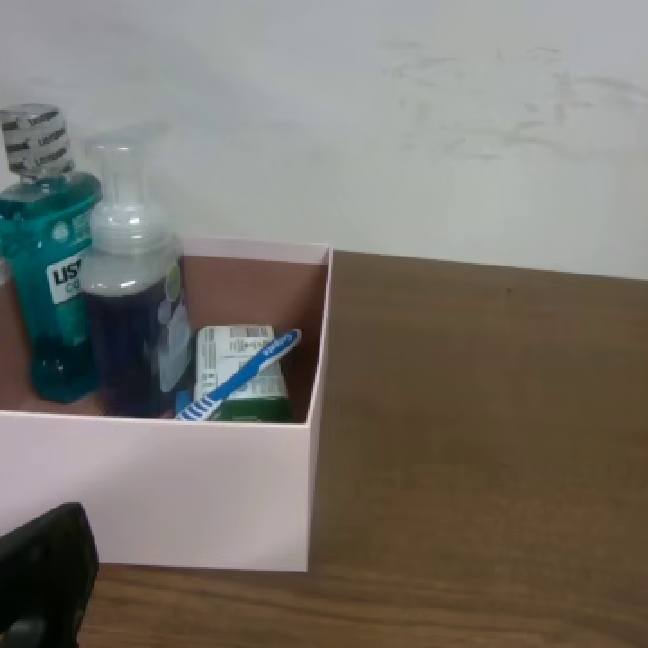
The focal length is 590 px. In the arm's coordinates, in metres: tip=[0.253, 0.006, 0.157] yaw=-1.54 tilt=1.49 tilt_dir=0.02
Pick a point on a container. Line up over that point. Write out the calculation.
Container: pixel (74, 477)
Spot straight below the gripper: below the image
Offset right in the image ≈ -0.119 m
Offset up in the image ≈ 0.117 m
Image right, in the arm's axes = (cos(yaw), sin(yaw)) = (cos(-1.54), sin(-1.54)) = (0.031, -1.000)
Image up, in the arm's axes = (-sin(yaw), cos(yaw)) = (1.000, 0.031)
Move = offset right * image right + offset up * image up = -0.119 * (0.031, -1.000) + 0.117 * (1.000, 0.031) = (0.113, 0.123) m
New position = tip + move = (0.253, 0.006) + (0.113, 0.123) = (0.366, 0.129) m
Length of the move = sqrt(0.113^2 + 0.123^2) = 0.167 m
Lined up to begin with (within 0.02 m)? 0.167 >= 0.02, so no
